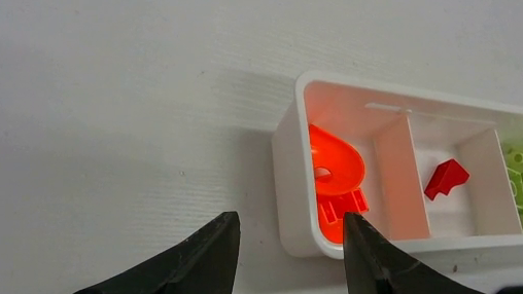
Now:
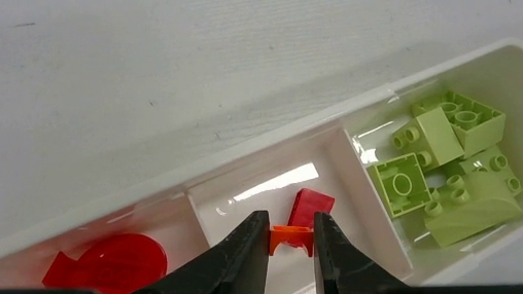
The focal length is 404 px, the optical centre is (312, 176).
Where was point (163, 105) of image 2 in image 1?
[365, 73]
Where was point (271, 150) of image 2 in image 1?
[465, 117]
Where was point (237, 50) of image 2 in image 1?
[413, 63]
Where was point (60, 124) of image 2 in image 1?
[302, 53]
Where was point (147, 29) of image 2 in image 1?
[365, 24]
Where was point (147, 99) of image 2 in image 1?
[357, 65]
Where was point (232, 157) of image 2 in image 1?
[454, 106]
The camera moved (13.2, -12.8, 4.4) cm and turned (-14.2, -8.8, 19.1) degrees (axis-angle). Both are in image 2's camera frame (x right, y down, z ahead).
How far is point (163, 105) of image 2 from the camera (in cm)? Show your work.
Match in image 1: (365, 73)
Lens distortion: small
With the camera's turn undone = (365, 73) rotated by (14.2, 8.8, -19.1) degrees = (378, -71)
Shift in x = 378 - 163 = 215 px
Pixels from centre = 378 - 312 = 66 px
Depth = (focal length · move right - pixels from centre · move ahead) / shift = (404 · 13.2 - 66 · 4.4) / 215 = (5332.8 - 290.4) / 215 = 5042.4 / 215 = 23.5 cm
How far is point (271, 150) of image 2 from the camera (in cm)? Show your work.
Match in image 1: (465, 117)
Lens distortion: small
With the camera's turn undone = (465, 117) rotated by (14.2, 8.8, -19.1) degrees = (507, -67)
Shift in x = 507 - 271 = 236 px
Pixels from centre = 507 - 312 = 195 px
Depth = (focal length · move right - pixels from centre · move ahead) / shift = (404 · 13.2 - 195 · 4.4) / 236 = (5332.8 - 858) / 236 = 4474.8 / 236 = 19.0 cm
